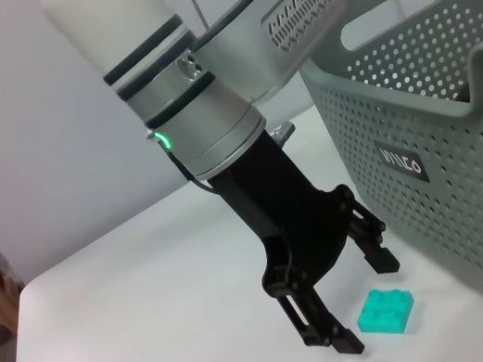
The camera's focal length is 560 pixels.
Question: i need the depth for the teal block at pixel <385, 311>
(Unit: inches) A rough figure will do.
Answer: 15 in

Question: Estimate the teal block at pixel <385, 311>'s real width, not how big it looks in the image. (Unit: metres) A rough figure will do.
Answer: 0.03 m

